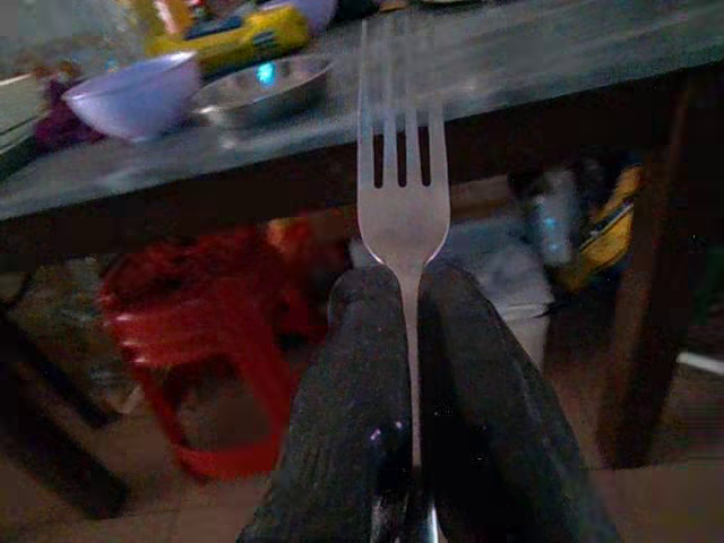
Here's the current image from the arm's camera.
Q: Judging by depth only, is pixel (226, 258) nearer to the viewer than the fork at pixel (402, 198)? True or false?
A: false
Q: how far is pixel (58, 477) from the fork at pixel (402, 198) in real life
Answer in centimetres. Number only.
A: 101.3
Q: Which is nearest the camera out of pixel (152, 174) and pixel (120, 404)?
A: pixel (152, 174)
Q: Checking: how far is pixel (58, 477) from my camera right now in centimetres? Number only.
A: 84.5
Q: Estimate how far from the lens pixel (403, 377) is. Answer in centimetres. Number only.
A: 6.4
